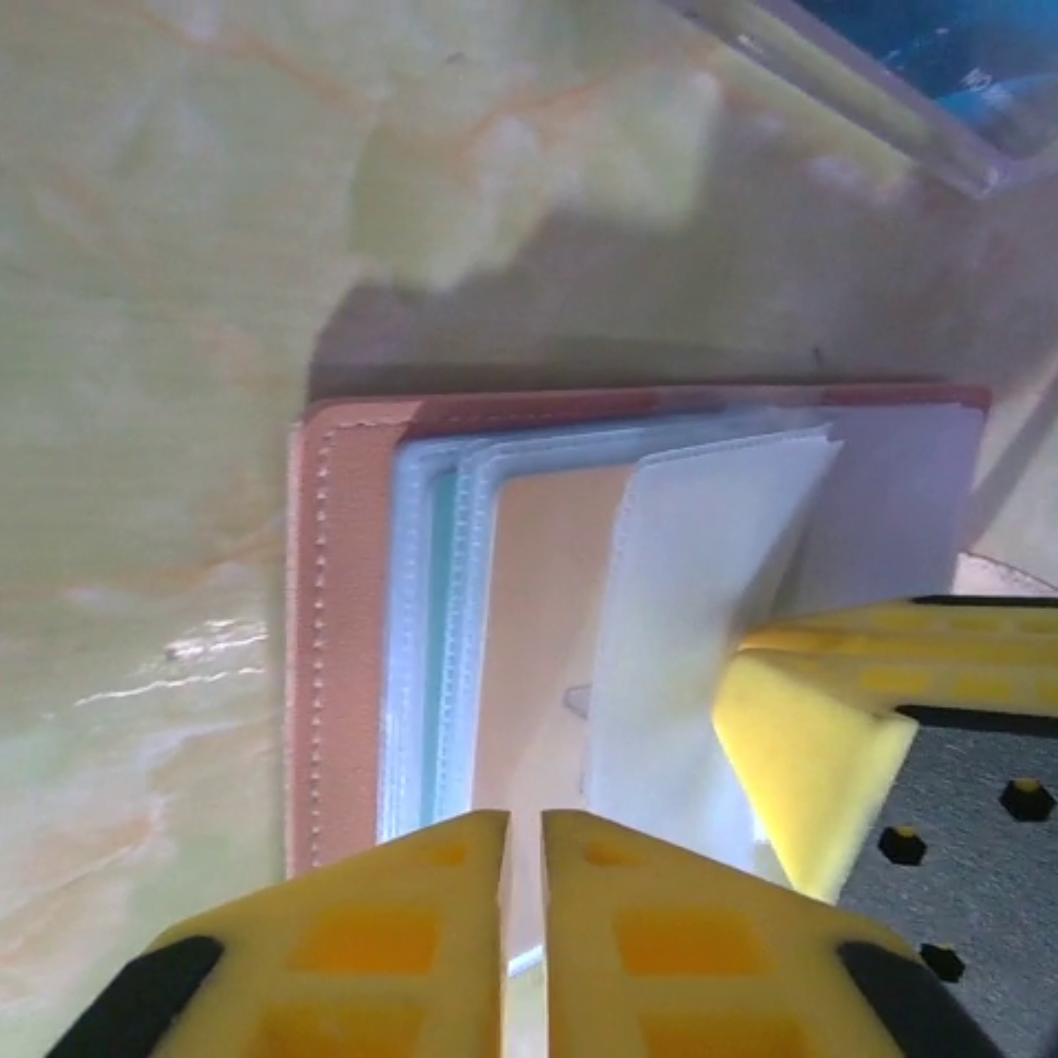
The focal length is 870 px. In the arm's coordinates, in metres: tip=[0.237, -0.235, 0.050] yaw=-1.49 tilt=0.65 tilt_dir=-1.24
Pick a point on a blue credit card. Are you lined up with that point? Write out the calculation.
Blue credit card: pixel (1001, 54)
Spot straight below the gripper: (393, 680)
Offset right in the picture ≈ 0.105 m
Offset up in the picture ≈ 0.085 m
Picture right, in the arm's axes = (cos(yaw), sin(yaw)) = (cos(-1.49), sin(-1.49)) = (0.081, -0.997)
Picture up, in the arm's axes = (-sin(yaw), cos(yaw)) = (0.997, 0.081)
Move = offset right × picture right + offset up × picture up = 0.105 × (0.081, -0.997) + 0.085 × (0.997, 0.081) = (0.093, -0.098) m
Goal = tip + move = (0.237, -0.235) + (0.093, -0.098) = (0.330, -0.333) m
Distance to move = √(0.093² + (-0.098)²) = 0.135 m
Lined up (within 0.02 m)? 0.135 ≥ 0.02, so no
